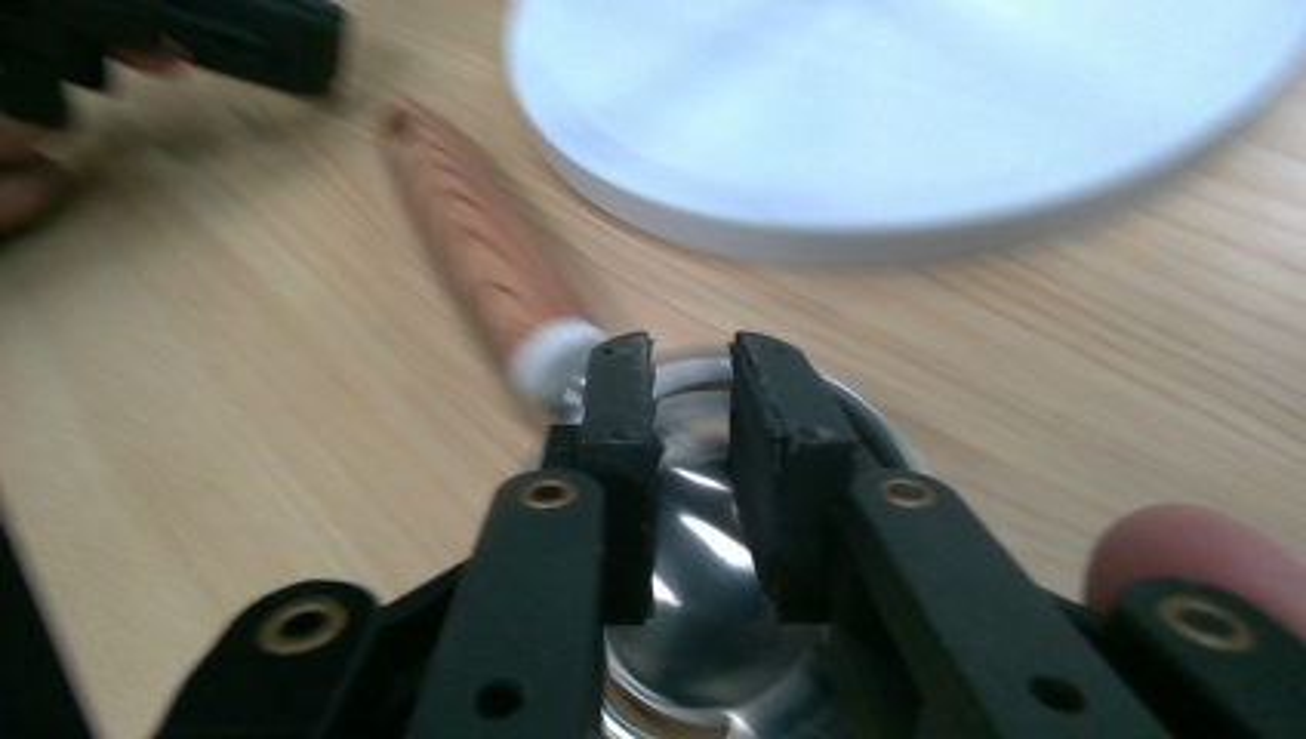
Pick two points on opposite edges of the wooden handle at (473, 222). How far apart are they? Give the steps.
True size ≈ 2.3 cm
Endpoints: (429, 251), (510, 200)
Size in the image = √((510 - 429)² + (251 - 200)²) = 96 px
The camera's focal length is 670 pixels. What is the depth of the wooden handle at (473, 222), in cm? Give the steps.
Distance = focal length · true size / size in the image = 670 · 2.3 / 96 = 16.1 cm
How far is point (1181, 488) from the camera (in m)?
0.109
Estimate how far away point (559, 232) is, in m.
0.171
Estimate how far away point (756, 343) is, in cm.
9.8
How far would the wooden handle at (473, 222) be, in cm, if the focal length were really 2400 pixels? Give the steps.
Distance = focal length · true size / size in the image = 2400 · 2.3 / 96 = 57.5 cm
